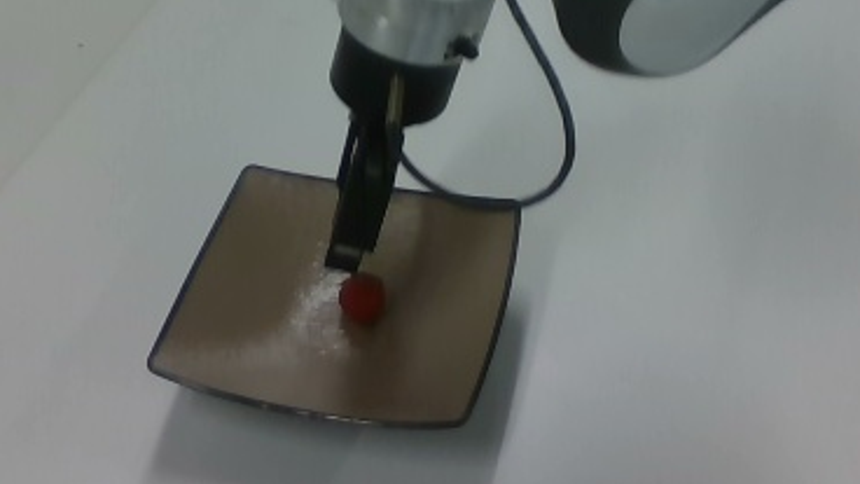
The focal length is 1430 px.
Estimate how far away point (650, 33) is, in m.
0.688
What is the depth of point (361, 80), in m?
0.820
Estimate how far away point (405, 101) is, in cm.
82.1
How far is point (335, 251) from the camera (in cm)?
87.5
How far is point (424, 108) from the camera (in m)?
0.828
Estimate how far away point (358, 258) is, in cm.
88.7
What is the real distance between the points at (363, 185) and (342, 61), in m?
0.073
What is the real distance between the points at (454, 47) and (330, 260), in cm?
17.8
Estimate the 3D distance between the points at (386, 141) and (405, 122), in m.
0.017
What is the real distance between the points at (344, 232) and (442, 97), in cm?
10.0
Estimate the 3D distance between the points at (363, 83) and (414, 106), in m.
0.033
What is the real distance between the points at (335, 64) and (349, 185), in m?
0.073
